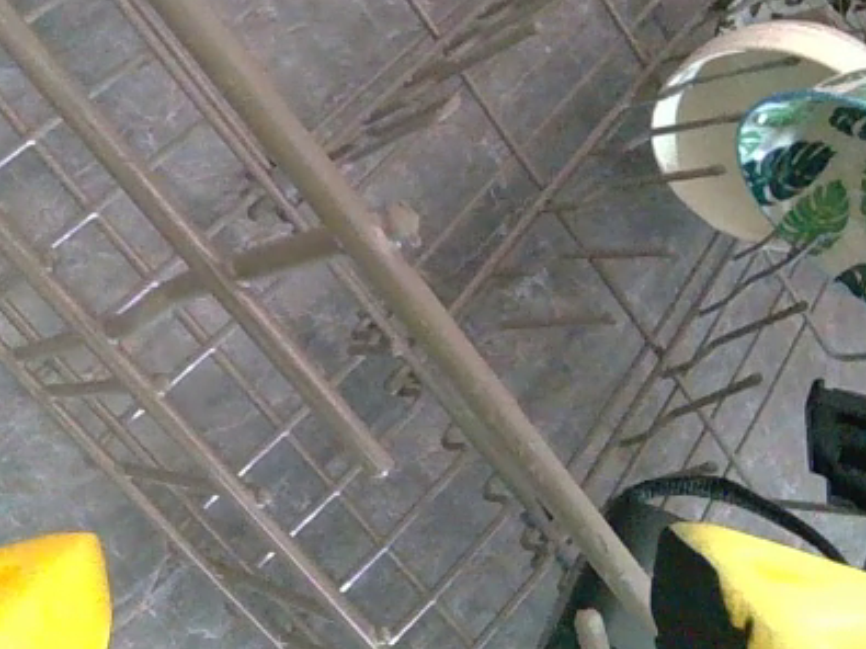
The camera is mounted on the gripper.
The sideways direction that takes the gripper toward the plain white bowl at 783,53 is right.
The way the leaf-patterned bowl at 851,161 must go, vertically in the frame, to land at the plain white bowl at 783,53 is up.
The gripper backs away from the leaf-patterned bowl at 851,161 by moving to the left.
